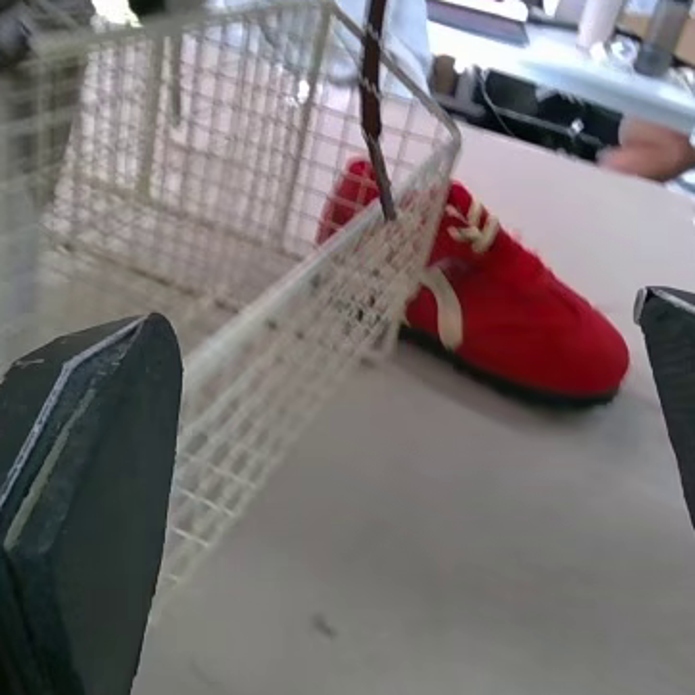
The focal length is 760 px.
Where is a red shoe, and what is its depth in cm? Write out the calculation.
Position in the image: (490, 310)
Edges: (431, 258), (589, 404)
Apparent size = √((589 - 431)² + (404 - 258)²) = 215 px
Physical size ≈ 9.8 cm
Distance from the camera = focal length × physical size / apparent size = 760 × 9.8 / 215 = 34.6 cm
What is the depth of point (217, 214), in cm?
36.5
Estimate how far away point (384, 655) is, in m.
0.21
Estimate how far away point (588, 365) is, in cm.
33.7
